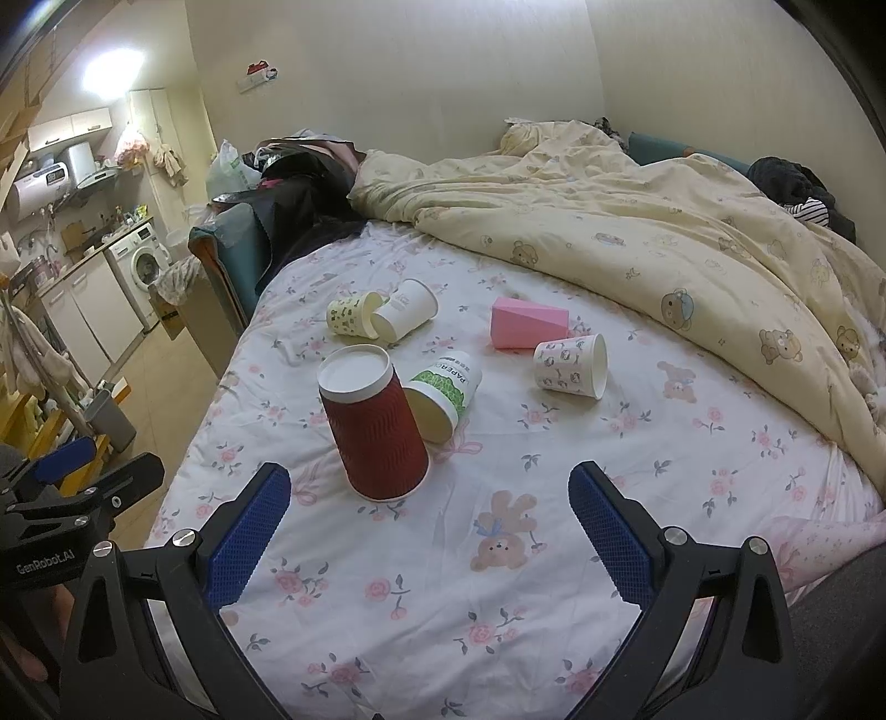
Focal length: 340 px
The longest visible dimension of the pink box is 98 millimetres.
Comparing the floral sheet @ (367, 608) with the pink box, the nearer to the camera is the floral sheet.
The width across the pink box works out to 58 millimetres.
